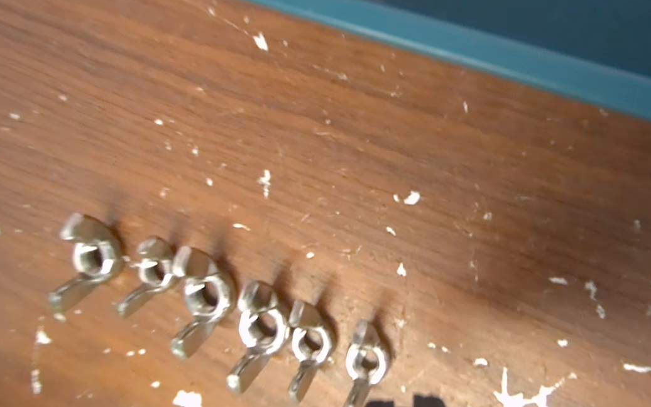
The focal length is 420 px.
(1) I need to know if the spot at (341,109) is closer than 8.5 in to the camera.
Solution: yes
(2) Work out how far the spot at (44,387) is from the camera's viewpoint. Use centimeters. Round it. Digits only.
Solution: 22
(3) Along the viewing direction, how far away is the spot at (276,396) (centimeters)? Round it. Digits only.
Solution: 18
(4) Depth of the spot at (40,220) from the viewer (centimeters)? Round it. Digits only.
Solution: 22
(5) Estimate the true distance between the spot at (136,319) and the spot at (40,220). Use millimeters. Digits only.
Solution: 66
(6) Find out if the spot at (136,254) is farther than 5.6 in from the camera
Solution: yes
